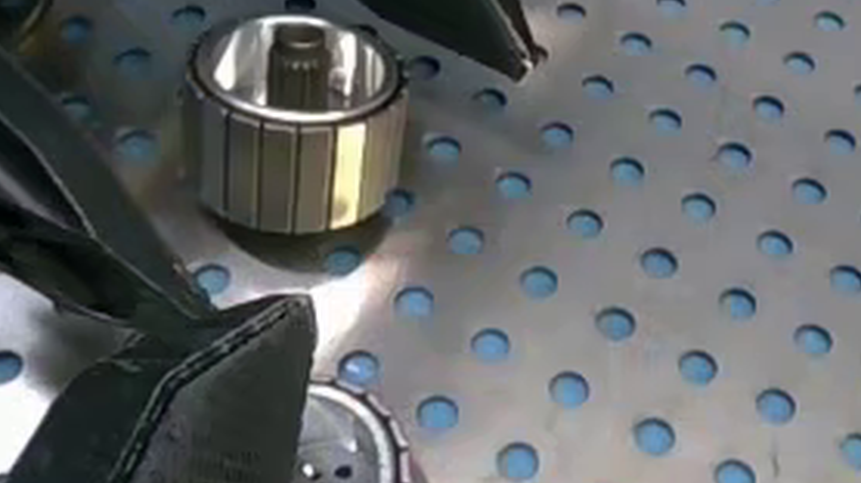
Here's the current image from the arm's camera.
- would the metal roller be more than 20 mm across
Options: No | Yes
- Yes
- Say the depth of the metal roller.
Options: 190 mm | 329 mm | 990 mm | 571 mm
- 190 mm
